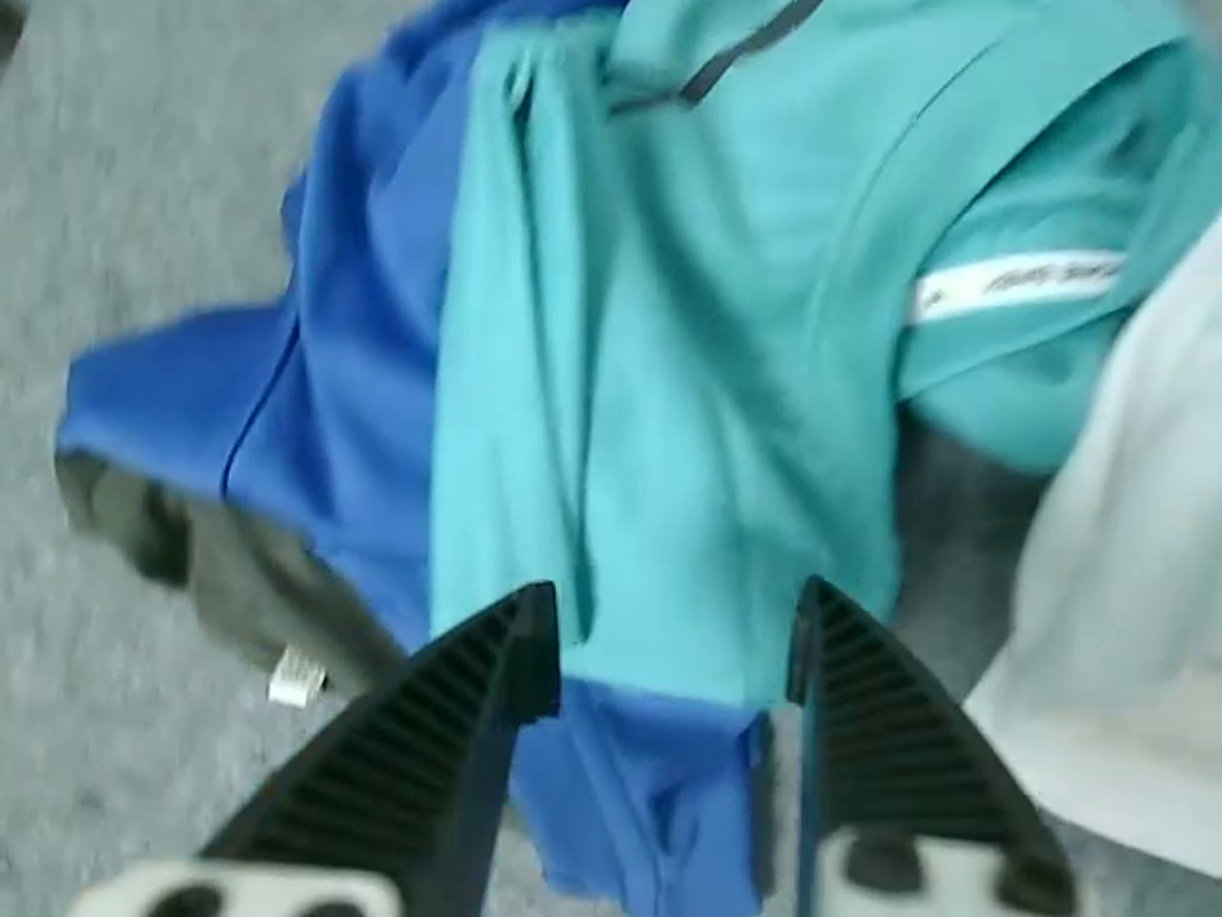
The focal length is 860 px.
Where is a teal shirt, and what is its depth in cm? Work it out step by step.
Pixel: (684, 339)
Opposite edges: (442, 352), (1104, 352)
Size in pixels = 1104 - 442 = 662 px
Real size ≈ 13.1 cm
Distance from the camera = focal length · real size / size in pixels = 860 · 13.1 / 662 = 17.0 cm
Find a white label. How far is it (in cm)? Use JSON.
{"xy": [1045, 276], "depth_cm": 18.1}
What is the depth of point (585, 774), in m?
0.191
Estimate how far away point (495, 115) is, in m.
0.153
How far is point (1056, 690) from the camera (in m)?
0.181
